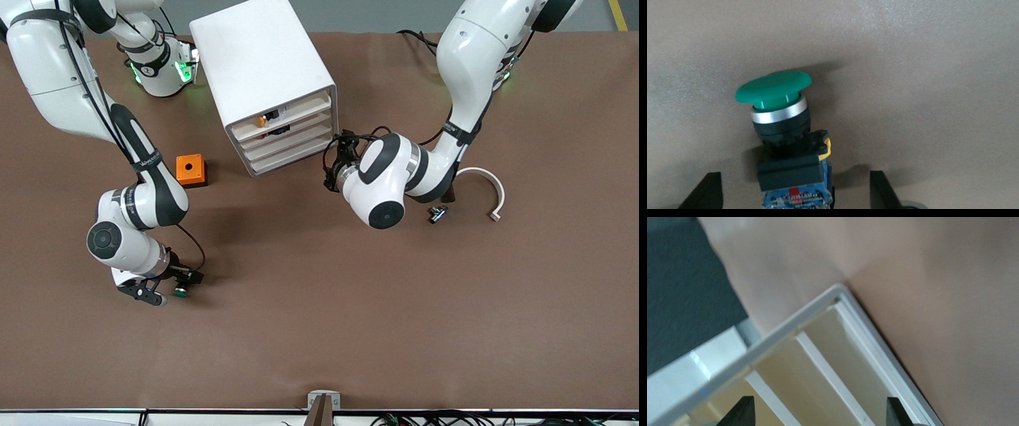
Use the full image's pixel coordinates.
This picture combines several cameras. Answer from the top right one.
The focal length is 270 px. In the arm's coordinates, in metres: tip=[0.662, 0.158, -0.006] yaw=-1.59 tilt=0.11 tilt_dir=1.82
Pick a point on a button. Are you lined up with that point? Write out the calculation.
Button: pixel (788, 148)
Spot straight below the gripper: (796, 177)
Gap right in the picture ≈ 0.001 m
Gap up in the picture ≈ 0.030 m
Picture right, in the arm's axes = (cos(yaw), sin(yaw)) = (cos(-1.59), sin(-1.59)) = (-0.019, -1.000)
Picture up, in the arm's axes = (-sin(yaw), cos(yaw)) = (1.000, -0.019)
Move = gap right × picture right + gap up × picture up = 0.001 × (-0.019, -1.000) + 0.030 × (1.000, -0.019) = (0.030, -0.002) m
Target = tip + move = (0.662, 0.158) + (0.030, -0.002) = (0.692, 0.156) m
Distance to move = √(0.030² + (-0.002)²) = 0.030 m
Lined up (within 0.02 m)? 0.030 ≥ 0.02, so no
